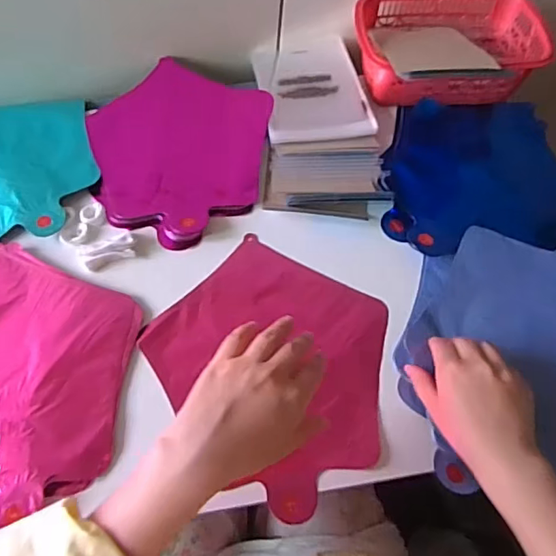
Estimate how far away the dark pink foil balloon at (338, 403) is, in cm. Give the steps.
Opposite edges: (207, 277), (379, 462)
Real size ≈ 24.5 cm
Size in pixels = √((379 − 207)² + (462 − 277)²) = 253 px
Focal length ≈ 510 px
Distance = focal length × real size ÷ size in pixels = 510 × 24.5 ÷ 253 = 49.4 cm
